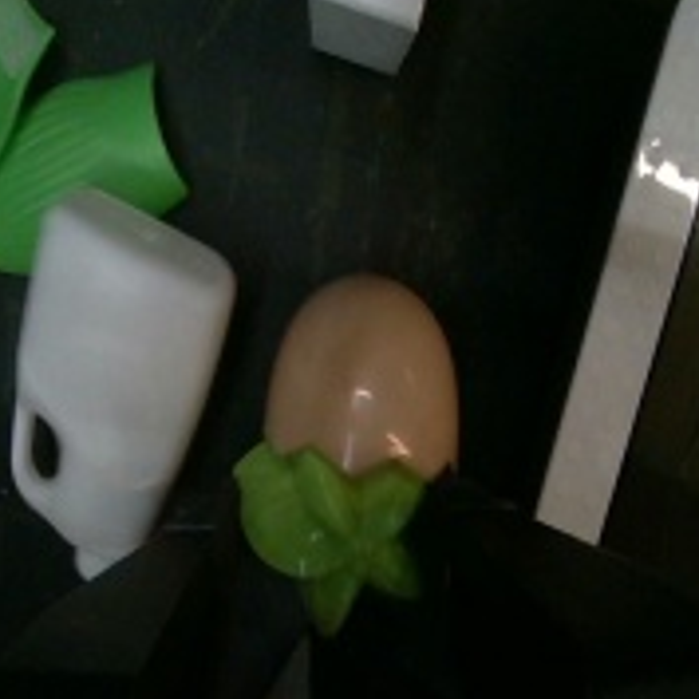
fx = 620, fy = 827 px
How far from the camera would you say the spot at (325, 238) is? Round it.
Roughly 0.15 meters.
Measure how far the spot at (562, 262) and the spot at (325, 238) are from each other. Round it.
Roughly 0.06 meters.
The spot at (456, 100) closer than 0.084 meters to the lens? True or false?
False.
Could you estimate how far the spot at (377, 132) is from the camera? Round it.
Roughly 0.15 meters.
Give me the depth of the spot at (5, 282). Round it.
Roughly 0.15 meters.
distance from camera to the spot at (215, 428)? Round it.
Roughly 0.16 meters.
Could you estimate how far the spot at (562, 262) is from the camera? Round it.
Roughly 0.16 meters.
